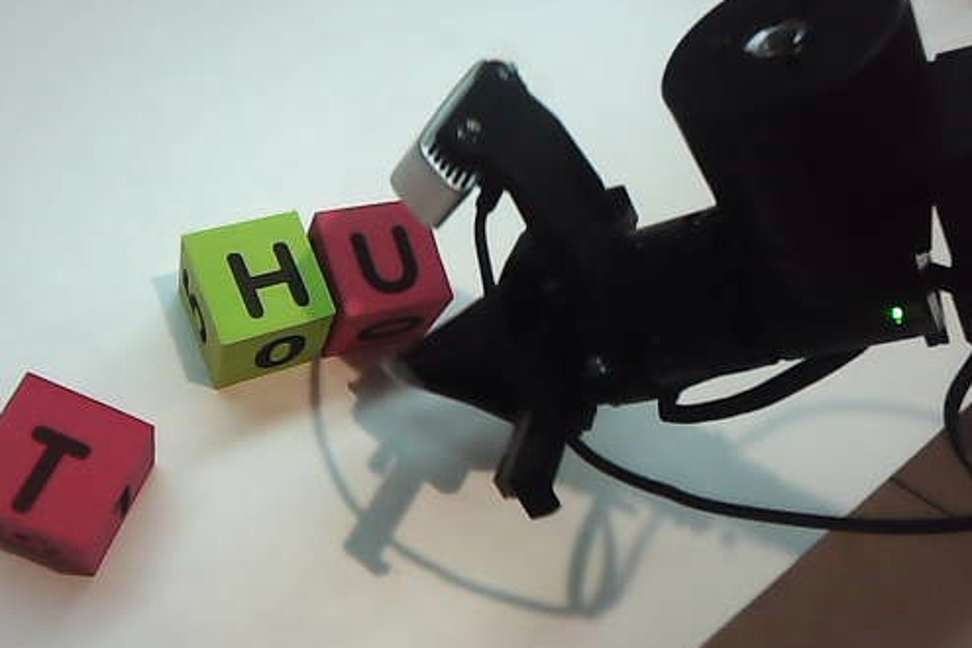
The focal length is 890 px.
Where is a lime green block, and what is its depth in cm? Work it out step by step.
Location: (258, 299)
Edges: (233, 224), (278, 368)
Span in the image = sqrt((278 - 233)^2 + (368 - 224)^2) = 151 px
Actual span: about 6.5 cm
Distance from the camera = focal length * actual span / span in the image = 890 * 6.5 / 151 = 38.3 cm
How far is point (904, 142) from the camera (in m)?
0.224
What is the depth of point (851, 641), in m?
1.264
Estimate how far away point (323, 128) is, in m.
0.466
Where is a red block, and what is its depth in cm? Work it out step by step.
Location: (52, 480)
Edges: (15, 548), (93, 401)
Span in the image = sqrt((93 - 15)^2 + (548 - 401)^2) = 166 px
Actual span: about 6.2 cm
Distance from the camera = focal length * actual span / span in the image = 890 * 6.2 / 166 = 33.2 cm
